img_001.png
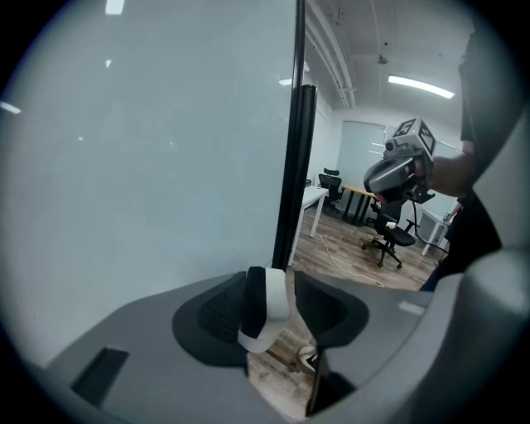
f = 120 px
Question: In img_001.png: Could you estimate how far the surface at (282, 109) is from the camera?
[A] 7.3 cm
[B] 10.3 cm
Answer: [B]

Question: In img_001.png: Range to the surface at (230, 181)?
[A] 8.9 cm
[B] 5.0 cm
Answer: [A]

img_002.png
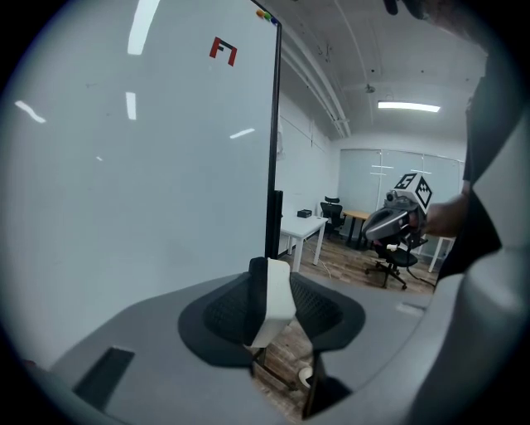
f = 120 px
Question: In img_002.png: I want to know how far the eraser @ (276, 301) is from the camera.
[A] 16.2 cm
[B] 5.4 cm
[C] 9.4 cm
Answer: [C]

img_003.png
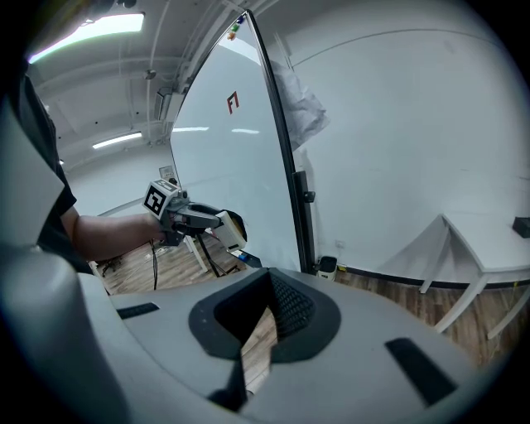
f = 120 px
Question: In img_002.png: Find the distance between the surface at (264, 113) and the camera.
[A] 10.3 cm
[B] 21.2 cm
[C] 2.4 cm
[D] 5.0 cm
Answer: [B]

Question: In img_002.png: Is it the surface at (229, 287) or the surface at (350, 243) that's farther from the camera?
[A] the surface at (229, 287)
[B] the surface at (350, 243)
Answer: [B]

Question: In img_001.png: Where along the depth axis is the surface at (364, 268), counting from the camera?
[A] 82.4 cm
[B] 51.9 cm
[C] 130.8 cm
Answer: [C]

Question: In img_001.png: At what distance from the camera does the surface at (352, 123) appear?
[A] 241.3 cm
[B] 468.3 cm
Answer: [A]

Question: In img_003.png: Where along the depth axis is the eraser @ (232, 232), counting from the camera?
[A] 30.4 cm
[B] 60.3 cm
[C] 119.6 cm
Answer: [A]

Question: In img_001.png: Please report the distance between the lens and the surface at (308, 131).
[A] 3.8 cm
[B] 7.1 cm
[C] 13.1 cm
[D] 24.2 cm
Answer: [C]

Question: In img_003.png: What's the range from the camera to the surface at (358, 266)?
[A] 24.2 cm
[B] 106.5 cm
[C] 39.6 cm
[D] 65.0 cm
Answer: [B]

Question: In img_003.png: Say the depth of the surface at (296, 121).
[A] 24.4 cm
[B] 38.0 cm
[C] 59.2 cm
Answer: [A]

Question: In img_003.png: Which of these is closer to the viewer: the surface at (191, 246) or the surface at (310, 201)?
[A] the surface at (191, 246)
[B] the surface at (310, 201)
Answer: [B]

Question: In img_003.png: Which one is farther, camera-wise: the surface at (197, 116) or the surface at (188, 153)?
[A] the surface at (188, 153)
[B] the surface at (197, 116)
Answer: [A]

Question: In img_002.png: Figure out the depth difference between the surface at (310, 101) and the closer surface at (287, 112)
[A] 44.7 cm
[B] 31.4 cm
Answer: [A]

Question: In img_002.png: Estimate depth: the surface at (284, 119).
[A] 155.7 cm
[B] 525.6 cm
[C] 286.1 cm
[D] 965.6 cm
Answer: [A]

